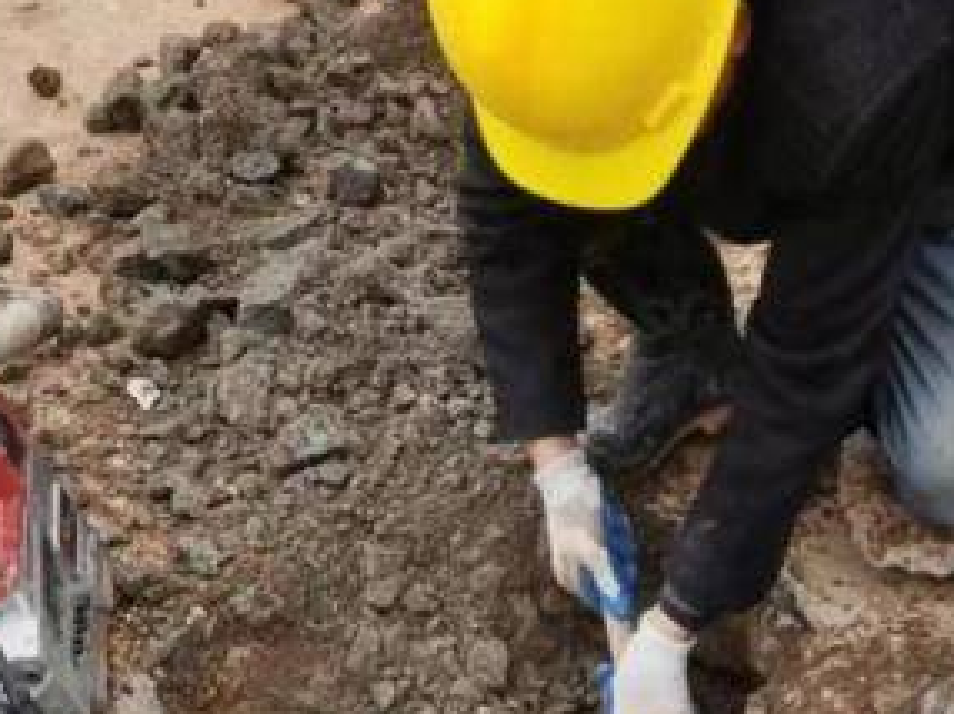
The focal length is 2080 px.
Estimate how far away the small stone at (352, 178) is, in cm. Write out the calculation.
Opposite edges: (327, 183), (383, 183)
Actual span ≈ 10.6 cm
Span in pixels = 383 − 327 = 56 px
Depth = focal length × actual span ÷ span in pixels = 2080 × 10.6 ÷ 56 = 393.7 cm
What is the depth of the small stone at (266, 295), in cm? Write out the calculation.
Opposite edges: (279, 251), (258, 331)
Actual span ≈ 14.5 cm
Span in pixels = √((279 − 258)² + (331 − 251)²) = 83 px
Depth = focal length × actual span ÷ span in pixels = 2080 × 14.5 ÷ 83 = 363.4 cm
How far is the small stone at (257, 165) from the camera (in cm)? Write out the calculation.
Opposite edges: (230, 168), (284, 168)
Actual span ≈ 10.6 cm
Span in pixels = 284 − 230 = 54 px
Depth = focal length × actual span ÷ span in pixels = 2080 × 10.6 ÷ 54 = 408.3 cm
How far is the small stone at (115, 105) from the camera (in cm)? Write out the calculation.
Opposite edges: (120, 70), (120, 135)
Actual span ≈ 13.5 cm
Span in pixels = 135 − 70 = 65 px
Depth = focal length × actual span ÷ span in pixels = 2080 × 13.5 ÷ 65 = 432.0 cm
